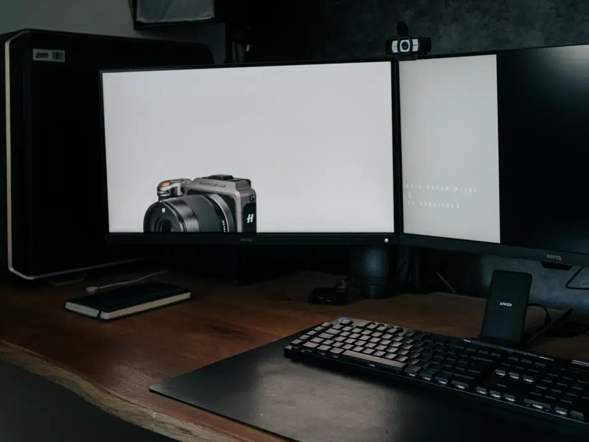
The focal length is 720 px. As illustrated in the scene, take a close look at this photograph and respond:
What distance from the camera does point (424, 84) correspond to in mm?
1234

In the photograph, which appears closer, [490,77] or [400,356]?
[400,356]

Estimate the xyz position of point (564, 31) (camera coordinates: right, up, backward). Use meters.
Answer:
(0.48, 0.34, -1.28)

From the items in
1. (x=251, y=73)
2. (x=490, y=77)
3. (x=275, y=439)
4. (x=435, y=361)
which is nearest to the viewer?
(x=275, y=439)

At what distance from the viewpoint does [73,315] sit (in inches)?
50.8

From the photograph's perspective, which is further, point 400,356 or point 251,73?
point 251,73

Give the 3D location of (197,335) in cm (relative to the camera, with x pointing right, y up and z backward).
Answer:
(-15, -18, -115)

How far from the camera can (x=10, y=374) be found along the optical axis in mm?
1565

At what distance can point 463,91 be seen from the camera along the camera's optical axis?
1.17m

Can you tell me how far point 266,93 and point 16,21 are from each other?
24.6 inches

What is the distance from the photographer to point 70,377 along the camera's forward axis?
3.30ft

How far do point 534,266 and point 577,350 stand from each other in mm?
315

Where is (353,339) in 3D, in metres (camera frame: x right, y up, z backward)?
(0.08, -0.17, -1.03)

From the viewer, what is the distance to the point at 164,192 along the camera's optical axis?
1.43 meters

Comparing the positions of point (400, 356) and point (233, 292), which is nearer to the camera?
point (400, 356)

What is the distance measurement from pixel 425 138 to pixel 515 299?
0.33 m

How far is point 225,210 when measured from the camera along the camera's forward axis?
140cm

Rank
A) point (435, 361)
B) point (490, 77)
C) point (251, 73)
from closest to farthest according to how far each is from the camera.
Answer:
point (435, 361), point (490, 77), point (251, 73)

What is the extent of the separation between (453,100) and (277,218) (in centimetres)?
40

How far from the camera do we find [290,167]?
4.49ft

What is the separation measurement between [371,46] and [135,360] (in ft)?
2.84

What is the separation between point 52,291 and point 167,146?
0.38 metres

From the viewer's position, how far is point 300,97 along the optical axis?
1.35 meters
